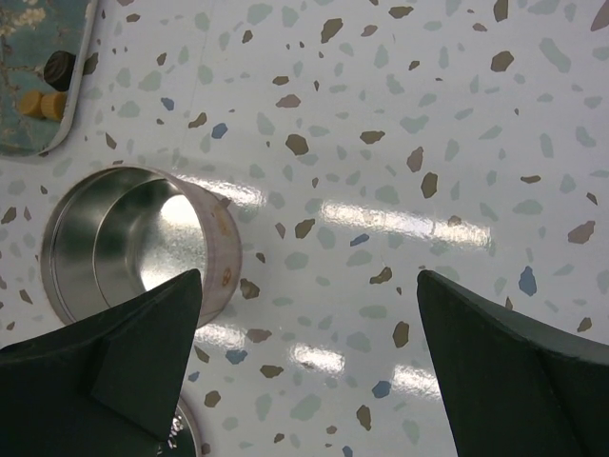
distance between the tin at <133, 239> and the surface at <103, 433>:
28 centimetres.
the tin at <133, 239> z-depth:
33 centimetres.
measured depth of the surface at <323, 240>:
31 centimetres.
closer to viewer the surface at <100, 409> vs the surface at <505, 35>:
The surface at <100, 409>.
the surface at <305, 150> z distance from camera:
31 centimetres.
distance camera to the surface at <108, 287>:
32 centimetres.
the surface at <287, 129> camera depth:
32 centimetres.
